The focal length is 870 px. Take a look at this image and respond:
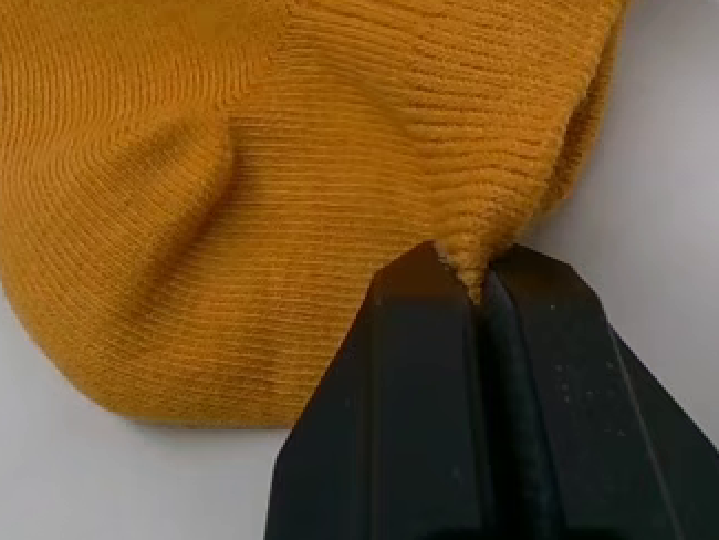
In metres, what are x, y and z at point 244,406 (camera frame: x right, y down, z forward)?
(-0.013, 0.015, 0.099)

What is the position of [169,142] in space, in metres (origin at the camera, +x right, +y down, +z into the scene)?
(-0.023, -0.016, 0.106)

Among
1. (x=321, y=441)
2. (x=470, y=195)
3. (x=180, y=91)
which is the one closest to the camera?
(x=321, y=441)

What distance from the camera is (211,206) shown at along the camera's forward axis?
10.3 cm

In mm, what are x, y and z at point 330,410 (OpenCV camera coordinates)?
(-2, 11, 70)

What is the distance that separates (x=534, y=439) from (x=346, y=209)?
0.04m

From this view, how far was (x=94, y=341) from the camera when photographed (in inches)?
3.93

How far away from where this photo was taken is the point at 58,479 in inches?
3.89

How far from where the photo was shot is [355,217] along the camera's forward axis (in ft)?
0.33

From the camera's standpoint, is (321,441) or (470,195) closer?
(321,441)

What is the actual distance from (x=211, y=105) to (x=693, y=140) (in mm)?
60

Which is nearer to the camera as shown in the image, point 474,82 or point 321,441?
point 321,441

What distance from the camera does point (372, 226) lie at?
3.92 inches

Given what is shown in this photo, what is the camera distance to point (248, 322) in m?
0.10

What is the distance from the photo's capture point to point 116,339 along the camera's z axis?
0.327 feet

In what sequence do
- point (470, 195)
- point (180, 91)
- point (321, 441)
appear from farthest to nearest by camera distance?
point (180, 91), point (470, 195), point (321, 441)

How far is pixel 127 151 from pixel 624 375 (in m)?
0.07

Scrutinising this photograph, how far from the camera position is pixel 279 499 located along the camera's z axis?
0.212ft

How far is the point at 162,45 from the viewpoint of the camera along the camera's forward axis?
11.6 centimetres

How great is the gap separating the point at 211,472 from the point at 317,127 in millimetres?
42

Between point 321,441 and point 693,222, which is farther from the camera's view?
point 693,222

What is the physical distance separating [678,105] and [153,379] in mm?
69

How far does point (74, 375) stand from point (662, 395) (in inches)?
2.53
